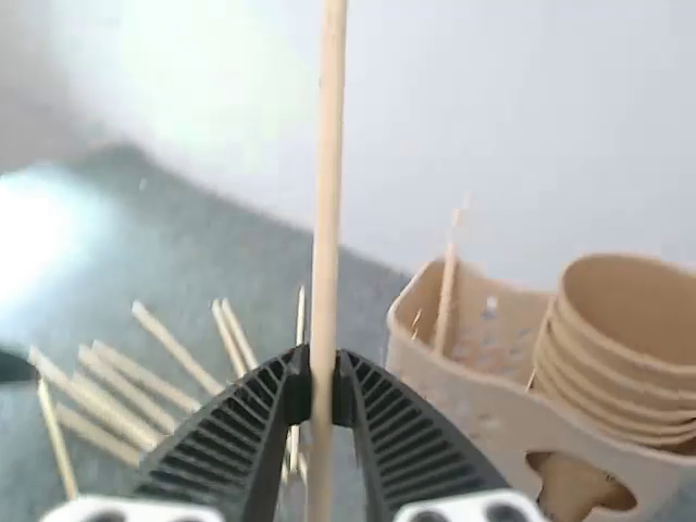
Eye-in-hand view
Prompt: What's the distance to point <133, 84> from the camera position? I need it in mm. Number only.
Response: 622

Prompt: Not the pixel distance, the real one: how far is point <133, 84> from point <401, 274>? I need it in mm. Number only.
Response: 420

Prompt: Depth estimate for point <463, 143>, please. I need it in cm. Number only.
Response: 44.1

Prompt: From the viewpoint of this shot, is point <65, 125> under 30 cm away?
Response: nope

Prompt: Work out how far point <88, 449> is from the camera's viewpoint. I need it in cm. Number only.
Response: 34.3

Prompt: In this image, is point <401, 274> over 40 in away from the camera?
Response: nope

